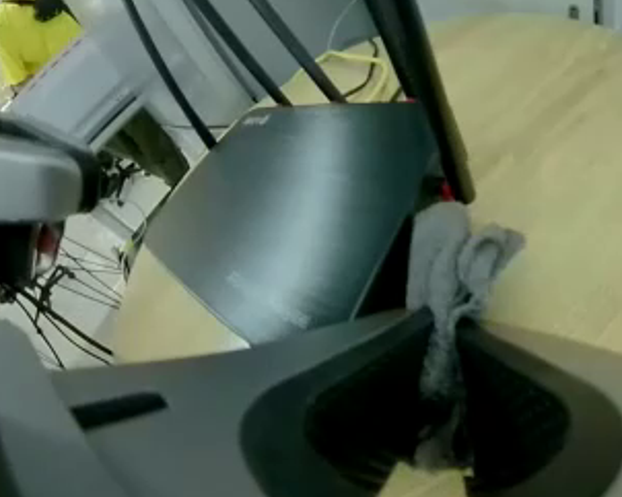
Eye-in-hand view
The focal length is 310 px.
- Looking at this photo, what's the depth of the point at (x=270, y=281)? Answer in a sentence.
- Seen from the camera, the point at (x=270, y=281) lies at a depth of 18.2 centimetres.
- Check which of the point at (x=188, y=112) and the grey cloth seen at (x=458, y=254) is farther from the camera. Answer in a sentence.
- Between the grey cloth seen at (x=458, y=254) and the point at (x=188, y=112), the one that lies farther from the camera is the point at (x=188, y=112).
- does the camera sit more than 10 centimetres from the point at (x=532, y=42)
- Yes.
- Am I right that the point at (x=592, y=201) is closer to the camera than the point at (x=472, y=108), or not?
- Yes.
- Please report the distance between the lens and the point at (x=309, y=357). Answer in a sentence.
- Measured from the camera, the point at (x=309, y=357) is 8.4 centimetres away.
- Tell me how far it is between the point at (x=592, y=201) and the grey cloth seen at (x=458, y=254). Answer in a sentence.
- The Euclidean distance from the point at (x=592, y=201) to the grey cloth seen at (x=458, y=254) measures 9.7 centimetres.
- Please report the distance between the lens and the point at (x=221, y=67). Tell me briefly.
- The point at (x=221, y=67) sits 47.9 centimetres from the camera.
